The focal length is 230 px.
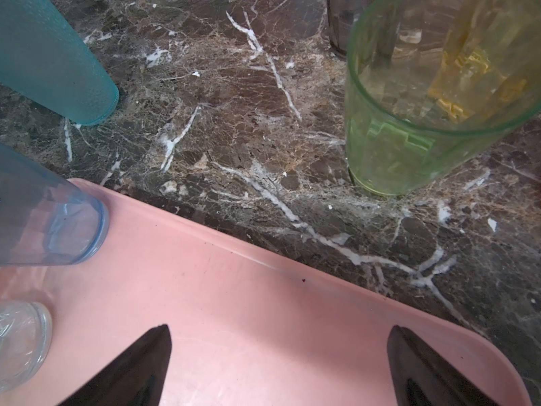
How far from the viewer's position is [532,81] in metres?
0.094

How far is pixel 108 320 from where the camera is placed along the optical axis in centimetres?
18.2

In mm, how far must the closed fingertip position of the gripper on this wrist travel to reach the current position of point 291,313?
69

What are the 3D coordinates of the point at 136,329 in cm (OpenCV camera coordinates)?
(-10.2, 9.1, 17.6)

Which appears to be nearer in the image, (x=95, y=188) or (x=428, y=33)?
(x=428, y=33)

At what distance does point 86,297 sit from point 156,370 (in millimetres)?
154

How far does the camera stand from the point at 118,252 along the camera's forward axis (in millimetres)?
199

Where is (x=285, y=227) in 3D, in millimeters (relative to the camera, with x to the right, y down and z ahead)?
(12, 18, 181)

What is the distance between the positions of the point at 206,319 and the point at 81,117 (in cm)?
23.4

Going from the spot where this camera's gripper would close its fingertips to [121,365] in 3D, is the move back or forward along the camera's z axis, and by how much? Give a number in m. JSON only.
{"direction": "back", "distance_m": 0.021}

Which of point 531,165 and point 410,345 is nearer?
point 410,345

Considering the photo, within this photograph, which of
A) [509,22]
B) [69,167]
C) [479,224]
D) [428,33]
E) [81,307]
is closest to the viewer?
[509,22]

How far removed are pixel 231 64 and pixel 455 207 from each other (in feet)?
0.786

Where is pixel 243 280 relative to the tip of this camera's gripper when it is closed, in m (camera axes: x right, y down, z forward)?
(-0.022, 0.002, 0.078)

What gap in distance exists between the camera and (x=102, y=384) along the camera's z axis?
65 mm

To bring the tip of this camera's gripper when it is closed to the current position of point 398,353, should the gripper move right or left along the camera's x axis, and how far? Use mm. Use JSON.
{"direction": "right", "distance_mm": 44}

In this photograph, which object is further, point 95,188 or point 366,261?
point 95,188

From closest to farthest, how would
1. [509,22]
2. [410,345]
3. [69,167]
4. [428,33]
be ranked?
[410,345], [509,22], [428,33], [69,167]

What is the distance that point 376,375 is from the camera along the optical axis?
13.7 cm

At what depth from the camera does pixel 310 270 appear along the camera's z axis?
6.20 inches

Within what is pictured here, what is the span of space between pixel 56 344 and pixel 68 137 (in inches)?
7.66

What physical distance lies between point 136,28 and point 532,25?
366 millimetres

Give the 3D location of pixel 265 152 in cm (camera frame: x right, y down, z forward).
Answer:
(-0.4, -4.2, 20.6)

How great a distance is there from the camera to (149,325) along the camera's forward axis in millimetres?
175

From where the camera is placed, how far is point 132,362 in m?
0.073

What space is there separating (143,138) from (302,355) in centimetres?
23.4

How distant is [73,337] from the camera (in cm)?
18.4
